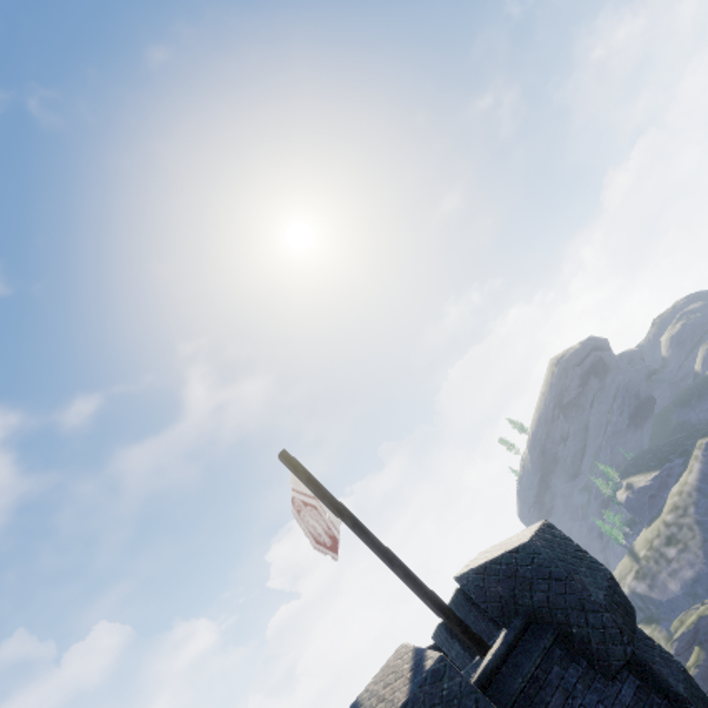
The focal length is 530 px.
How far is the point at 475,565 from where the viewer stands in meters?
7.74

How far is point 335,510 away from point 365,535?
0.68m

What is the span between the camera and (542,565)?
722cm

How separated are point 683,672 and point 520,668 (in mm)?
2387

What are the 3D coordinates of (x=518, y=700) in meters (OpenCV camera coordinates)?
(2.12, 4.35, 6.64)

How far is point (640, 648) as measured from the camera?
274 inches

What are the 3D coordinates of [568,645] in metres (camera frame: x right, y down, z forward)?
(2.92, 3.90, 6.99)

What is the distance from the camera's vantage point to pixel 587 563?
769 cm

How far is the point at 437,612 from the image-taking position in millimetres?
8382

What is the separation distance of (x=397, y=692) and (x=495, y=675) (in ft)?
4.40

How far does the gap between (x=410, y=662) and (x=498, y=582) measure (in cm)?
161

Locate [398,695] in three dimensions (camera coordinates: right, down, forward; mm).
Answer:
(594, 4090, 6461)

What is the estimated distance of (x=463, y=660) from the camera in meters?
11.6

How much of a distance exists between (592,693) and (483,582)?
1.82 m

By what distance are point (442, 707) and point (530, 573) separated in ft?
6.81

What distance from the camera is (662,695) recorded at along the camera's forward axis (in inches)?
260

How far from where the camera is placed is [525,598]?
7.31 metres

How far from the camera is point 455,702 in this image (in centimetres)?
621
